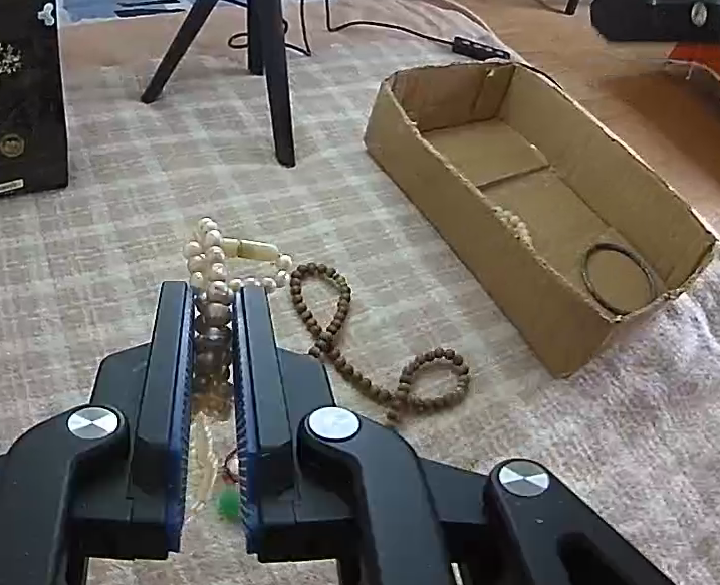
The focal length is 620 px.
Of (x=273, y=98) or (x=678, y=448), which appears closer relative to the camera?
(x=678, y=448)

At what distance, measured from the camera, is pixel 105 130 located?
436 millimetres

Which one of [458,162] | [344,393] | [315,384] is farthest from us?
[458,162]

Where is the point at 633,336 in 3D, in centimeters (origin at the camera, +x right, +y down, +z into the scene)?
(20.2, 4.2, 42.7)

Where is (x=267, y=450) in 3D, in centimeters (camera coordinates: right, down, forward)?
(-1.2, 2.2, 8.5)

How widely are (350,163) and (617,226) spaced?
0.768 feet

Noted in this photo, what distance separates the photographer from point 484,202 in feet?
1.25

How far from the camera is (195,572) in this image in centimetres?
26.1

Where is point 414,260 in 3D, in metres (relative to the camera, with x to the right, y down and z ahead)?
(0.037, -0.021, 0.428)

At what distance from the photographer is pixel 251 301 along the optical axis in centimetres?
11.9

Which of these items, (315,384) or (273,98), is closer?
(315,384)

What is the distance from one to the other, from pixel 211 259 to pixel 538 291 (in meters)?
0.28

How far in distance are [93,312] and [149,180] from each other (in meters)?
0.12

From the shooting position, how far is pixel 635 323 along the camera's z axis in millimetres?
367

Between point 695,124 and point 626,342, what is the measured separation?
1.38m

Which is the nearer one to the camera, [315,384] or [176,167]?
[315,384]

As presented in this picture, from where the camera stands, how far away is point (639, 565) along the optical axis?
0.07 m

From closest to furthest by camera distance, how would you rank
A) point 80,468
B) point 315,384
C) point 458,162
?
point 80,468
point 315,384
point 458,162

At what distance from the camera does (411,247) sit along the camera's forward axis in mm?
435

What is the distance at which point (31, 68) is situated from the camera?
0.32 meters

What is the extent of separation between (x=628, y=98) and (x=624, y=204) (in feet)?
3.92

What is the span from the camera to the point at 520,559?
0.224ft

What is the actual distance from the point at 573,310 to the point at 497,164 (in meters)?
0.20
